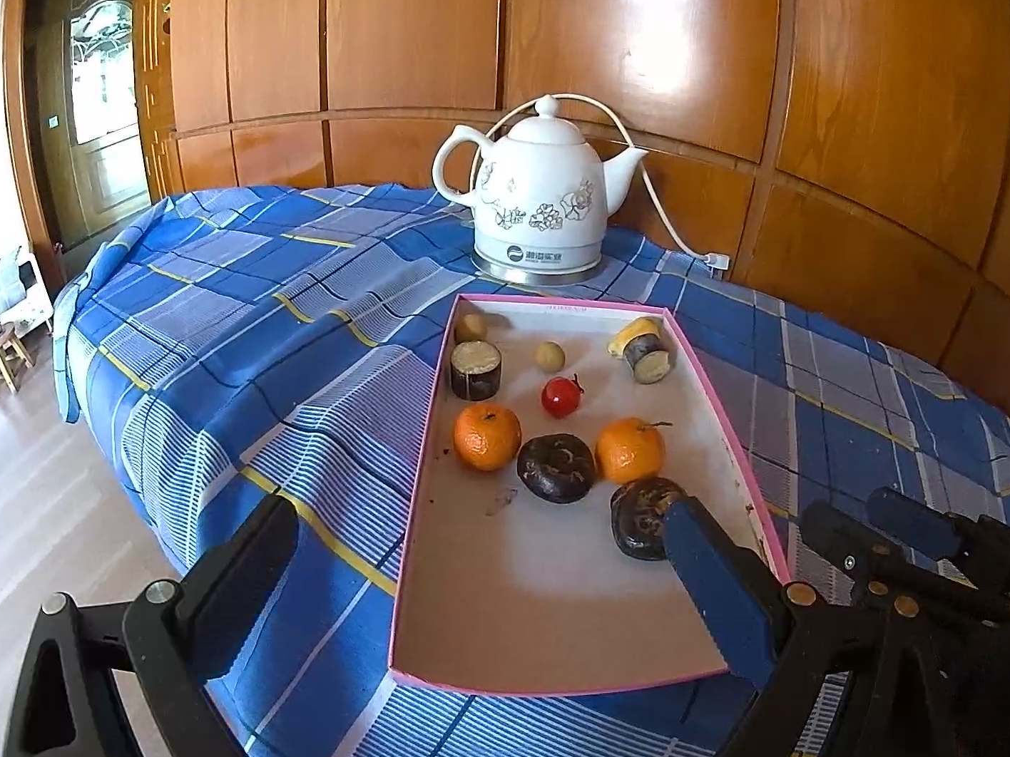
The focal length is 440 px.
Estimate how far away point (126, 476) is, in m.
0.293
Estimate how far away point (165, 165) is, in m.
1.771
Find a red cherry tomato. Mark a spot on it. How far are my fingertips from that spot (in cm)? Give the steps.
Where the fingertips would meet: pixel (478, 483), depth: about 13.1 cm
Red cherry tomato: pixel (562, 397), depth: about 28.4 cm
Forward = object depth - fingertip depth = 28.4 - 13.1 = 15.3 cm
Right of the fingertips: about 5.5 cm
Down from the fingertips: about -1.6 cm
Total distance = sqrt(forward^2 + right^2 + down^2) = sqrt(15.3^2 + 5.5^2 + (-1.6)^2) = 16.3 cm
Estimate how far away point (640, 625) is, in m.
0.177
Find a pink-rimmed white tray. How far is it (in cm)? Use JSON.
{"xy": [555, 607], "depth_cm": 18.7}
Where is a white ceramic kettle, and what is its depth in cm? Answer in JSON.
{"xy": [533, 201], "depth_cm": 41.1}
